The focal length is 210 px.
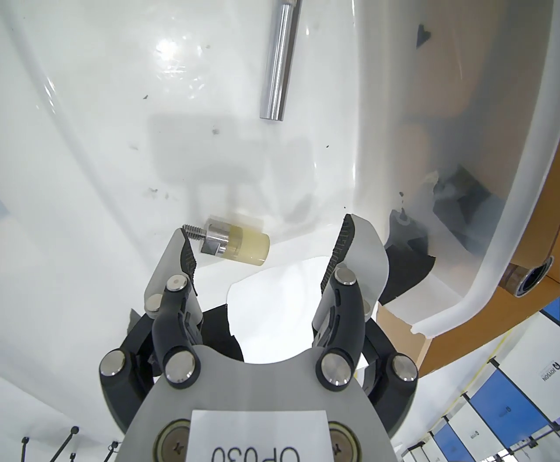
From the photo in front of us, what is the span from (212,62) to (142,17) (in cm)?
3.7

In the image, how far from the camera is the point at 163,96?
0.112 metres

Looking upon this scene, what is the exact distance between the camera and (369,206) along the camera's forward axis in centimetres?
16.2

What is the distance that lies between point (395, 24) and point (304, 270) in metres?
0.177

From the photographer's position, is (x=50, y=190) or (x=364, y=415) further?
(x=50, y=190)

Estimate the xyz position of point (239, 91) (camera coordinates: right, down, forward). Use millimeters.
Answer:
(-17, -73, 117)

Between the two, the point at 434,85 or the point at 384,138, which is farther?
the point at 384,138

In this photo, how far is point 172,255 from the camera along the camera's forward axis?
4.09 inches

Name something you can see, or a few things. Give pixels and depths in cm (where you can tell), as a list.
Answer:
- clear plastic tray [503, 218]
- threaded stud [232, 245]: 13.9 cm
- steel rod [278, 65]: 11.0 cm

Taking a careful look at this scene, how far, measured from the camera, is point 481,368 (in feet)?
8.708

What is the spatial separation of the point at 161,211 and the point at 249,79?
10.0 centimetres

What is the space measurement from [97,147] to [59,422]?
42.6cm

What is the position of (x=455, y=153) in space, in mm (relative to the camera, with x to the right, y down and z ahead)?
(83, -30, 87)

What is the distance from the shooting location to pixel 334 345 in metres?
0.062

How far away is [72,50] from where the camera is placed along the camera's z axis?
0.093 metres

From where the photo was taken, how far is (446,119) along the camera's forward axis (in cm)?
8.6

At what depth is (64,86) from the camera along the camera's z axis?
3.93 inches

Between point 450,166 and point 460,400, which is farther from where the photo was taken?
point 460,400
